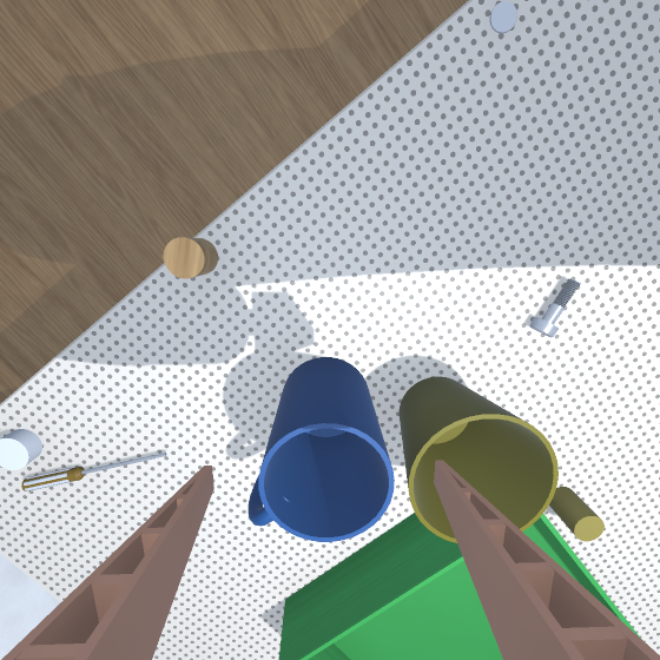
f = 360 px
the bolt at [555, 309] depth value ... 280 millimetres
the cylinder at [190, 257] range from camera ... 248 millimetres
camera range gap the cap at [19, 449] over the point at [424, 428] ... 71 millimetres
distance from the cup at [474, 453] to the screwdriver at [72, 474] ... 340 millimetres
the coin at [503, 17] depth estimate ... 244 millimetres
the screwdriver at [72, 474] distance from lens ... 310 millimetres
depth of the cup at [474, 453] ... 290 millimetres
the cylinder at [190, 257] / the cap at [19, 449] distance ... 226 millimetres
